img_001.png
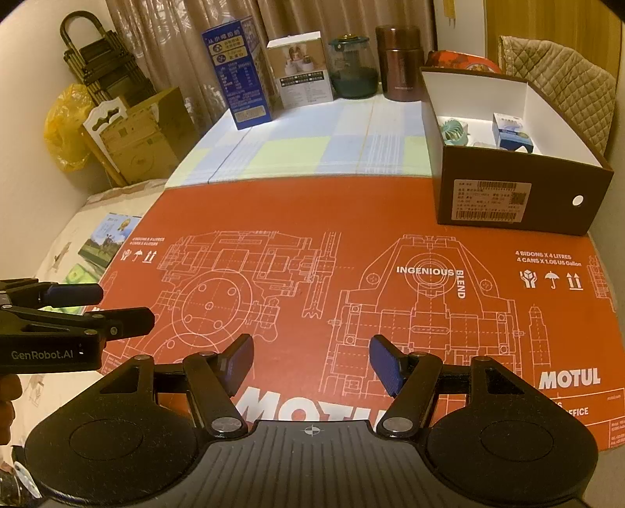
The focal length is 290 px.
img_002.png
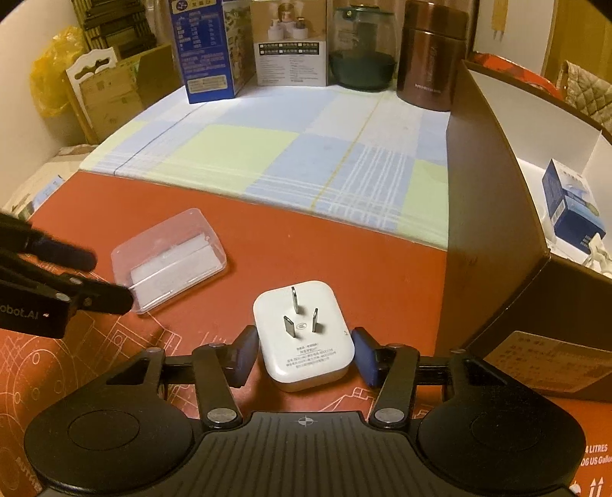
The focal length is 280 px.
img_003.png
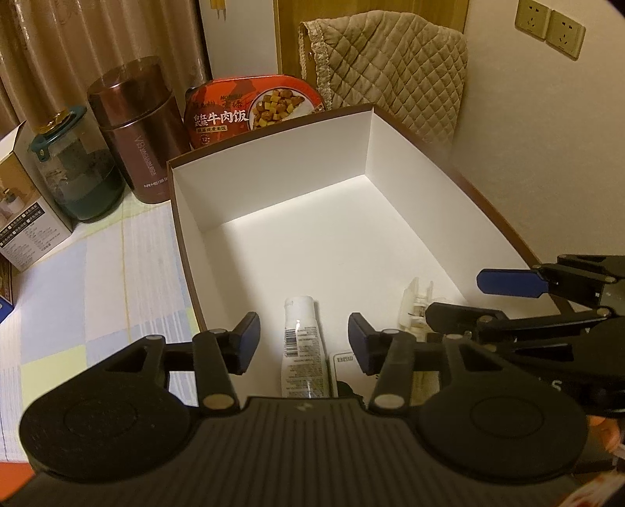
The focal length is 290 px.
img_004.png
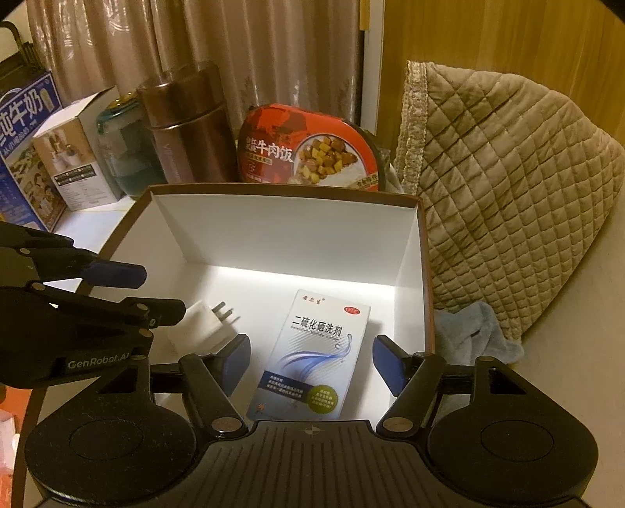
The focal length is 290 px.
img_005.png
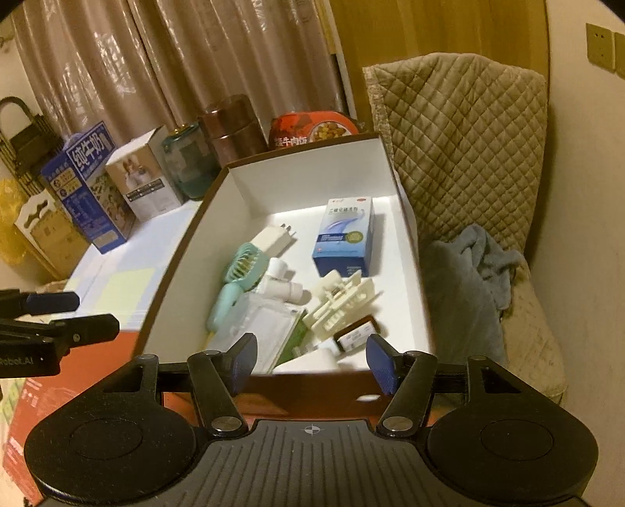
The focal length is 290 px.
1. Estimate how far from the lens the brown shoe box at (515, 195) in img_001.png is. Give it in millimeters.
279mm
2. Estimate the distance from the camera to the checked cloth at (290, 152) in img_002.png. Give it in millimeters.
314mm
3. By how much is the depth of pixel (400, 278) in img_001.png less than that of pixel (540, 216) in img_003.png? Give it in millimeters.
246mm
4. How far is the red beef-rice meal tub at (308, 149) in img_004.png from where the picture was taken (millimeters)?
308mm
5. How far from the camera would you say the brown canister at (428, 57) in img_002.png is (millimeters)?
334mm
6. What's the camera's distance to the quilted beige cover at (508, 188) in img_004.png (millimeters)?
334mm
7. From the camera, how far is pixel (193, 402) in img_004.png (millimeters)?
67mm
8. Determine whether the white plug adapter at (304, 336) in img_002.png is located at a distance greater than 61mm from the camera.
yes
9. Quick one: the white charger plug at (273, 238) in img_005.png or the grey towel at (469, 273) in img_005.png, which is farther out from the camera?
the grey towel
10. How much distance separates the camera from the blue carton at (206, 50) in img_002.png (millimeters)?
358mm
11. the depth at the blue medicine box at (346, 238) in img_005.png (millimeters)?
359mm
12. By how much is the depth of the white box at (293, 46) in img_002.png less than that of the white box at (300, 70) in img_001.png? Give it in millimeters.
199mm
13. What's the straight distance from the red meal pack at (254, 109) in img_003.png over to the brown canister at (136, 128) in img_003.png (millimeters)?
162mm
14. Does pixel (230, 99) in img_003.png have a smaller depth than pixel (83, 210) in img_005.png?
yes
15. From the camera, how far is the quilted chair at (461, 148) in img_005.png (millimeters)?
523mm
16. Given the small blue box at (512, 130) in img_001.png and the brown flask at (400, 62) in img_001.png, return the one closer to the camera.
the small blue box
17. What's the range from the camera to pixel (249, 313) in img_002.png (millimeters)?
194mm
